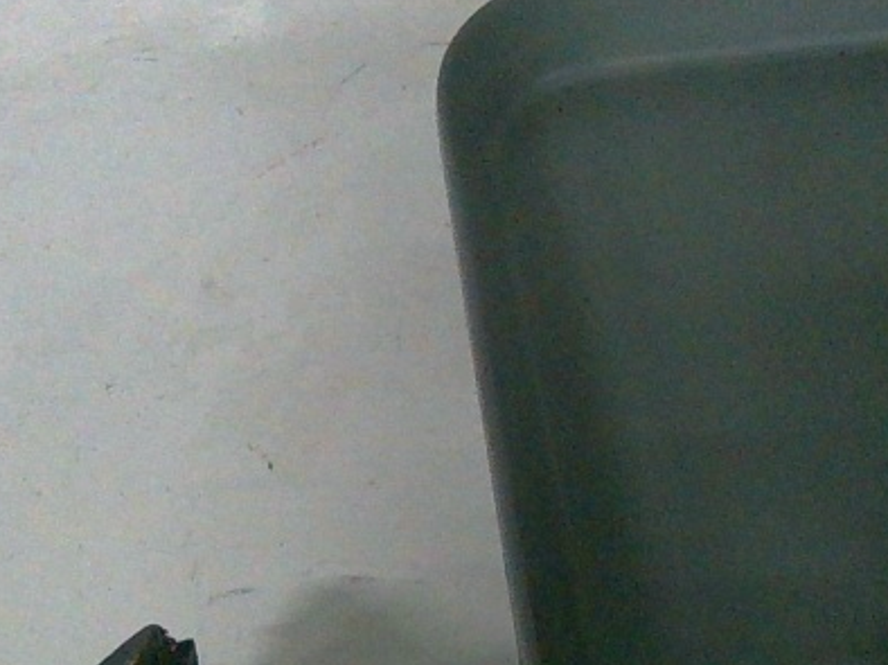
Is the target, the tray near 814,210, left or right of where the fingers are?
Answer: Right
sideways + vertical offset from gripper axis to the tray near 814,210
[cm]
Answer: 4.7 cm right / 2.8 cm up
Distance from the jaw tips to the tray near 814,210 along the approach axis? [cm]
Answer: Roughly 6.9 cm
